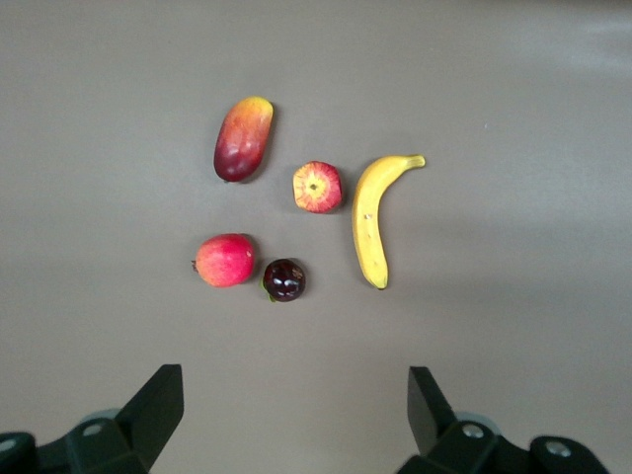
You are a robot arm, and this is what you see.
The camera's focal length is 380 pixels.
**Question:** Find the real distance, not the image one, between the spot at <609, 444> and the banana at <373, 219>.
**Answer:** 48.3 cm.

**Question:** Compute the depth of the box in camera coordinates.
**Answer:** I'd need a view that shows the box, and this one doesn't.

